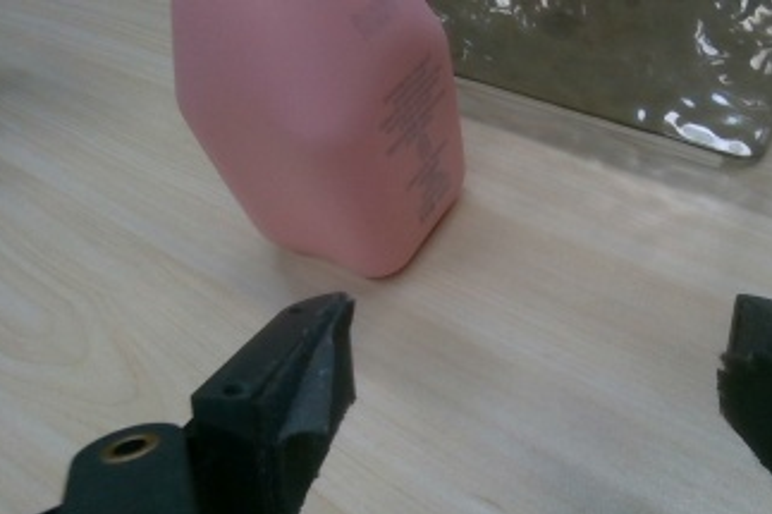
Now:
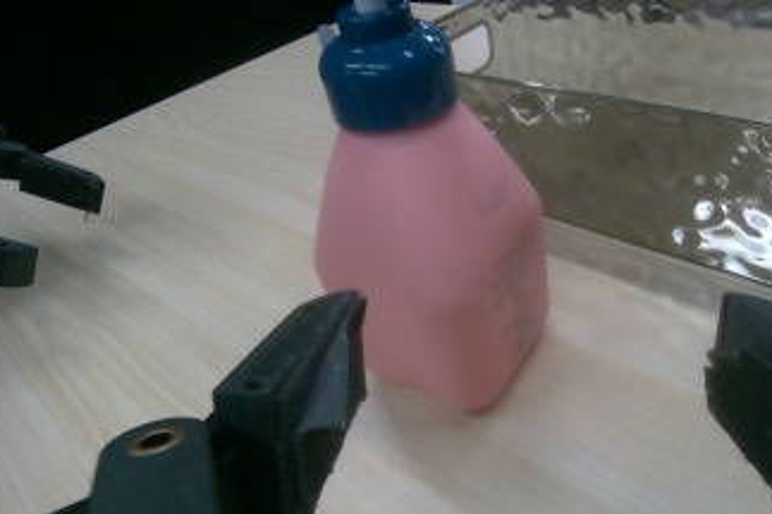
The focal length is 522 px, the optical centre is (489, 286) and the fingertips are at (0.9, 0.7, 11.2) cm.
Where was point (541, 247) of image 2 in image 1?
[448, 90]
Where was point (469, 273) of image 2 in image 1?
[351, 104]
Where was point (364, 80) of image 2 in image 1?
out of view
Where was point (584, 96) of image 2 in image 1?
out of view
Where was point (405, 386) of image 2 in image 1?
[309, 257]
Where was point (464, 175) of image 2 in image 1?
out of view
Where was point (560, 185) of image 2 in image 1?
[483, 42]
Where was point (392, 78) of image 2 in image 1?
out of view
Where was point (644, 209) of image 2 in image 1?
[575, 69]
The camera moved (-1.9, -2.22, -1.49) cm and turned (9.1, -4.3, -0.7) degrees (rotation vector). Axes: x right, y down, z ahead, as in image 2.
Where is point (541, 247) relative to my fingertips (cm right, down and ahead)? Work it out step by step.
Same point in image 1: (448, 90)
Lens distortion: small
With the camera's turn undone = (448, 90) rotated by (-9.1, 4.3, 0.7) degrees = (490, 180)
Shift in y = 180 - 247 = -67 px
Pixels from centre = 180 - 286 = -106 px
Depth = (focal length · move down - pixels from centre · move ahead) / shift = (522 · (-2.22) - (-106) · (-1.49)) / (-67) = (-1158.84 - 157.94) / (-67) = -1316.78 / (-67) = 19.7 cm
Right of the camera = (x - centre x) · depth / focal length = (541 - 489) · 19.7 / 522 = 2.0 cm
Down from the camera = (y - centre y) · depth / focal length = (247 - 286) · 19.7 / 522 = -1.5 cm
Offset = (right, down, depth) - fingertips = (2.0, -1.5, 19.7) - (0.9, 0.7, 11.2) = (1.1, -2.2, 8.5) cm
If I closed now, would that point be between the fingertips? no
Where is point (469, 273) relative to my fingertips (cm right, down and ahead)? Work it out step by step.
Same point in image 1: (351, 104)
Lens distortion: small
With the camera's turn undone = (351, 104) rotated by (-9.1, 4.3, 0.7) degrees = (399, 194)
Shift in y = 194 - 273 = -79 px
Pixels from centre = 194 - 286 = -92 px
Depth = (focal length · move down - pixels from centre · move ahead) / shift = (522 · (-2.22) - (-92) · (-1.49)) / (-79) = (-1158.84 - 137.08) / (-79) = -1295.92 / (-79) = 16.4 cm
Right of the camera = (x - centre x) · depth / focal length = (469 - 489) · 16.4 / 522 = -0.6 cm
Down from the camera = (y - centre y) · depth / focal length = (273 - 286) · 16.4 / 522 = -0.4 cm
Offset = (right, down, depth) - fingertips = (-0.6, -0.4, 16.4) - (0.9, 0.7, 11.2) = (-1.5, -1.1, 5.2) cm
If I closed now, would that point be between the fingertips? no
